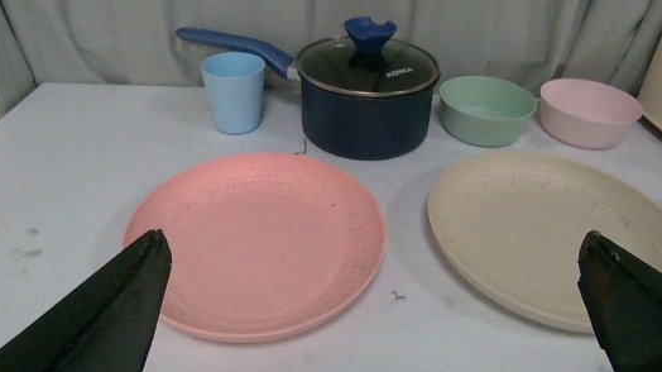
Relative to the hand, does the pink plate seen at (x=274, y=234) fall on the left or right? left
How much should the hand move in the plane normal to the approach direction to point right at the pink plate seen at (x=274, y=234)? left by 4.9 centimeters / down by 24.9 centimeters
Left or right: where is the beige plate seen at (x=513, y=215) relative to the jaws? right
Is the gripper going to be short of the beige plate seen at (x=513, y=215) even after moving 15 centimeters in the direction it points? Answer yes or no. yes
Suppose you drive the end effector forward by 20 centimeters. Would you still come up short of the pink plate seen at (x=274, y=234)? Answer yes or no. yes
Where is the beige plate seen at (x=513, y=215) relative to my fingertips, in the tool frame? right by 18.3 centimeters / down by 25.1 centimeters / forward by 30.7 centimeters
